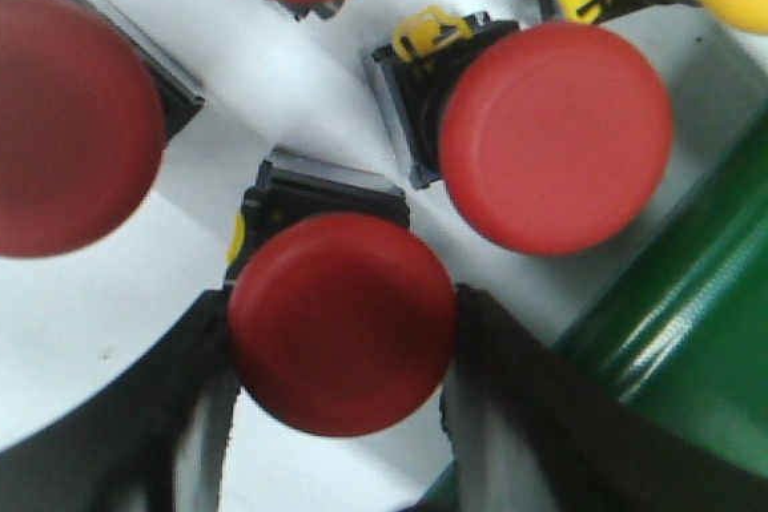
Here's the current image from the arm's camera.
Looking at the picture, what's the actual width of the red button at column 344, row 305? Reply in plain English.
Looks like 0.039 m.
Where along the depth axis is the red button at column 344, row 305, counting from the camera? Reply in plain English.
Depth: 0.111 m.
